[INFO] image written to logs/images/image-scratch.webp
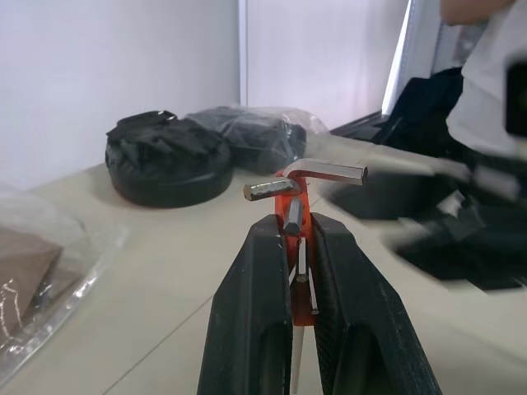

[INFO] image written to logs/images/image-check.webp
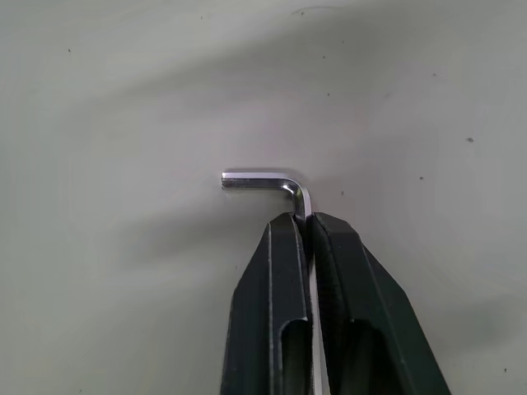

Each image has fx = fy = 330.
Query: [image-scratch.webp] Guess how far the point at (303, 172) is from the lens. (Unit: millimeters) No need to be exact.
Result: about 95 millimeters
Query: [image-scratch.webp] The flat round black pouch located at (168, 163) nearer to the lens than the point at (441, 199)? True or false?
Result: false
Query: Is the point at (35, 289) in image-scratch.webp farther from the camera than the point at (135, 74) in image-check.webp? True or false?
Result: true
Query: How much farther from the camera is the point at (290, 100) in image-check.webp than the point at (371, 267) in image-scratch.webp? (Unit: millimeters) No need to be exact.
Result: 35 millimeters
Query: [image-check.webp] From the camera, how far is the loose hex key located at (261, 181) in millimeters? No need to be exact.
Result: about 104 millimeters
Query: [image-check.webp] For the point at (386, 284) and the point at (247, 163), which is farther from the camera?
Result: the point at (247, 163)
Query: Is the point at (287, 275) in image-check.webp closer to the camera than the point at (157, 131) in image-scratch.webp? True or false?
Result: true
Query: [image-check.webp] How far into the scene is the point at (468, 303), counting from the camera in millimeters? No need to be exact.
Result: about 95 millimeters
